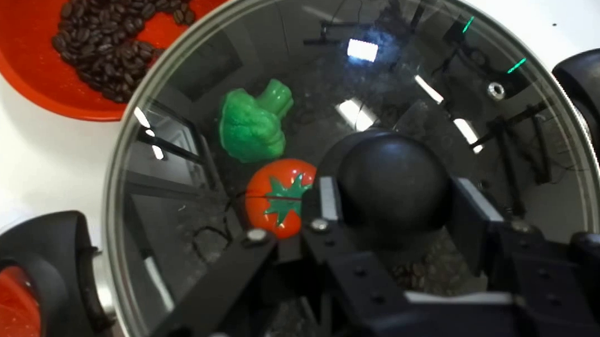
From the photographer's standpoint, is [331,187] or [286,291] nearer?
[286,291]

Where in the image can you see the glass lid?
(317, 104)

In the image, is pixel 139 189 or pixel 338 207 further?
pixel 139 189

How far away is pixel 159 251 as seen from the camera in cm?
20.4

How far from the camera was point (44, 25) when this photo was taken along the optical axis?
31.0cm

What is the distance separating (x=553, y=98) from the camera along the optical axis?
0.702ft

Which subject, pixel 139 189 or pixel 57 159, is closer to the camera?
pixel 139 189

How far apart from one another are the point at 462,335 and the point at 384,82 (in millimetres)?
179

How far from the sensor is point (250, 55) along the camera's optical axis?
23.6 cm

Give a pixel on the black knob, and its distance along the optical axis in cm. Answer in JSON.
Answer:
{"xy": [394, 172], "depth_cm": 15.7}

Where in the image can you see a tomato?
(276, 200)

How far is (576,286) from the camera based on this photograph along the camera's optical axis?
0.302 ft

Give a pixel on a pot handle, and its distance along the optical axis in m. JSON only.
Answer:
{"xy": [66, 264], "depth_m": 0.192}

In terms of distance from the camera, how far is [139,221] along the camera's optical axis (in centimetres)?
20.2

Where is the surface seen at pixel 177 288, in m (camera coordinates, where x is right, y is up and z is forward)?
(-0.059, -0.058, 0.203)

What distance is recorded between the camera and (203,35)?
21.5 cm

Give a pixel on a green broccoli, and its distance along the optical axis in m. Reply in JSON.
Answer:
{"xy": [252, 124], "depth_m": 0.265}

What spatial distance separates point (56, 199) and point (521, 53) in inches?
12.78

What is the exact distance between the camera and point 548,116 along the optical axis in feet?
0.708

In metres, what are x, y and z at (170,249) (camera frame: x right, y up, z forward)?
(-0.064, -0.040, 0.208)

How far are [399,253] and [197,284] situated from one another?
8.7 centimetres

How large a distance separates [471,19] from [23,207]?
0.328 metres
